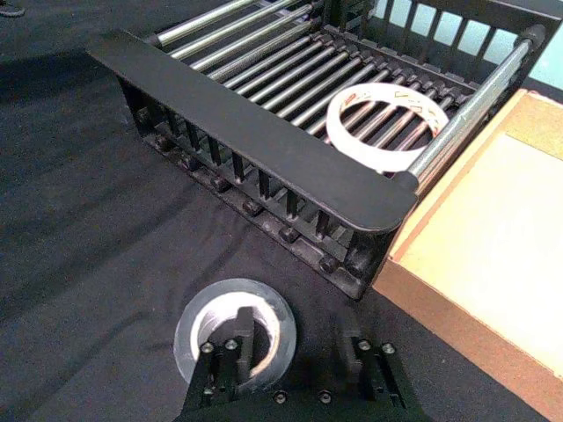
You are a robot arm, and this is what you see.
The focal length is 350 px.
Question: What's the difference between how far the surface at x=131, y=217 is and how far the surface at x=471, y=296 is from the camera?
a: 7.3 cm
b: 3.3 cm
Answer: b

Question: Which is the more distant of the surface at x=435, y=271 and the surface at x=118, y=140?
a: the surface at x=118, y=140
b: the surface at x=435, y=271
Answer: a

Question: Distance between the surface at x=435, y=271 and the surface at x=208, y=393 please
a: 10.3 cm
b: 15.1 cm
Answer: b

